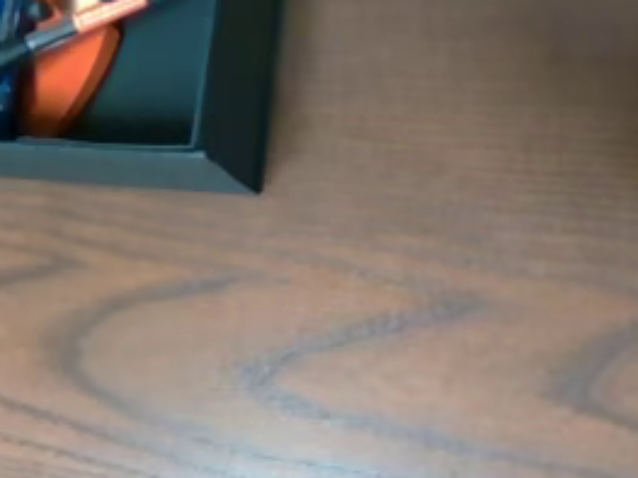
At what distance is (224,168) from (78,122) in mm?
110

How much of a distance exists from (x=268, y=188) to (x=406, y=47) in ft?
0.305

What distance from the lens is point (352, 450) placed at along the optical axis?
0.343 m

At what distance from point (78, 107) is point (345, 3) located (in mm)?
141

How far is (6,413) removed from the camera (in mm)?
377

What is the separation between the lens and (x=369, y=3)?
37.9 cm

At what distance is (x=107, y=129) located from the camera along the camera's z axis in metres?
0.390

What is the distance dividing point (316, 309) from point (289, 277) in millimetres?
19

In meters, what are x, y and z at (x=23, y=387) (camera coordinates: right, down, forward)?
(-0.142, 0.071, 0.378)

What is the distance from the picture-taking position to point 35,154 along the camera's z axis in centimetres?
32.2

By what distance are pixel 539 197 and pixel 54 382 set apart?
0.791 feet

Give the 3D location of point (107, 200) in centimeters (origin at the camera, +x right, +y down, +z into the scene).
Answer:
(-10.3, -1.9, 38.6)

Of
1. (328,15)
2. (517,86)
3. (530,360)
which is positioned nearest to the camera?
(530,360)

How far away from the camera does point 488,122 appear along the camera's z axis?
35.7cm

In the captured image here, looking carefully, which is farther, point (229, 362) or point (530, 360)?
point (229, 362)

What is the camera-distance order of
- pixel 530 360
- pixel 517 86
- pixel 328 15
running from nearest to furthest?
pixel 530 360, pixel 517 86, pixel 328 15

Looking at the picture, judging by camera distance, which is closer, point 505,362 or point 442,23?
point 505,362

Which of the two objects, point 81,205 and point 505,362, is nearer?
point 505,362

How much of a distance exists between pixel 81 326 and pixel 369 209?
149 millimetres

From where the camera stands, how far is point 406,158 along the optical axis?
0.362 m

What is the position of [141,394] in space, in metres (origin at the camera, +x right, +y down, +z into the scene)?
(-0.082, 0.072, 0.366)

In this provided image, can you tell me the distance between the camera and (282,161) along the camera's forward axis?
14.67 inches

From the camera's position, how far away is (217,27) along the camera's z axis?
31.0cm
